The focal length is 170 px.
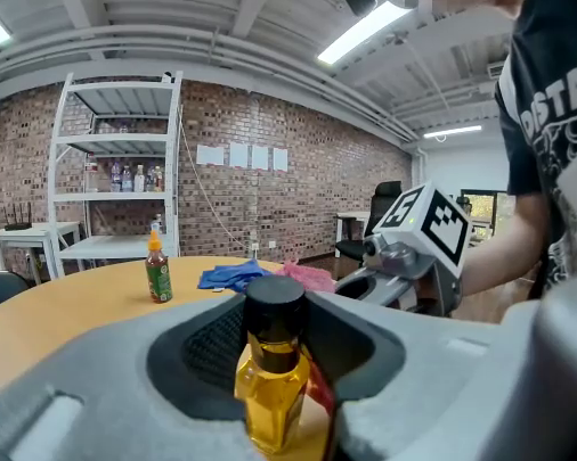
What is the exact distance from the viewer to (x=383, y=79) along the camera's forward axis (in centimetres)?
195.5

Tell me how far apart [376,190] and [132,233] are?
268.9 centimetres

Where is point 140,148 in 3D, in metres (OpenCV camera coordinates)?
(-1.311, -0.706, 1.110)

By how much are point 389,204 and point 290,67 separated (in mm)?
2145

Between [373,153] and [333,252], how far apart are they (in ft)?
7.229

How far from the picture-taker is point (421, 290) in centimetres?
12.6

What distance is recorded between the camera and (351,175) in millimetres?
2919

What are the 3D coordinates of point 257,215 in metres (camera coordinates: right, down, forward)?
(-0.385, -0.180, 2.078)

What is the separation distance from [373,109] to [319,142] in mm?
1433

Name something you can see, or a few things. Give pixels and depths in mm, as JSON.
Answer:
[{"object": "blue cloth", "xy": [232, 277], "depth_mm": 486}, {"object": "black cap", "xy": [276, 304], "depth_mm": 85}, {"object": "white rack", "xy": [118, 188], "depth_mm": 883}, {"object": "sauce bottle", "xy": [159, 272], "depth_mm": 336}]

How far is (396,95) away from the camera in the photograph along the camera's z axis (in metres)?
2.317

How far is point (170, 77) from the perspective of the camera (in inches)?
32.37

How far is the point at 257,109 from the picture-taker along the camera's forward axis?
5.978 ft

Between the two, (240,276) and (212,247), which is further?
(212,247)

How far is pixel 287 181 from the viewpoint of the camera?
224.4 centimetres

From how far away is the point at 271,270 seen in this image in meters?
0.595

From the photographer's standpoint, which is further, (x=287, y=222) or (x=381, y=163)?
(x=381, y=163)

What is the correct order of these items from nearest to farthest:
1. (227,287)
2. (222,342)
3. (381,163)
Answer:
(222,342)
(227,287)
(381,163)
